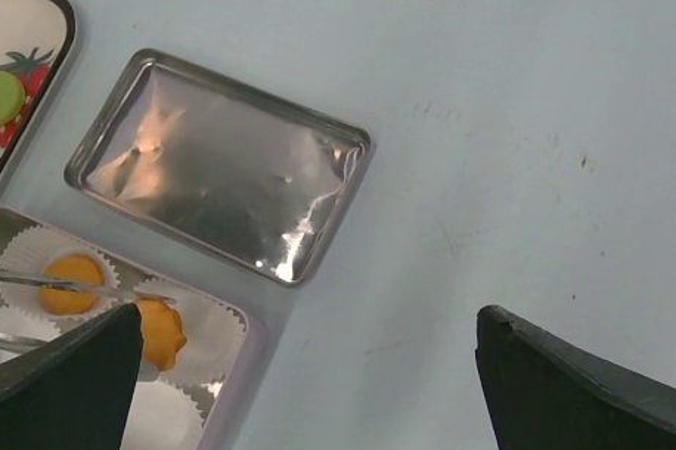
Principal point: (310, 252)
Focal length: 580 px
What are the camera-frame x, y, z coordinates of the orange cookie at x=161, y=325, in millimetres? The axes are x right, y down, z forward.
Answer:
[-83, 41, 323]
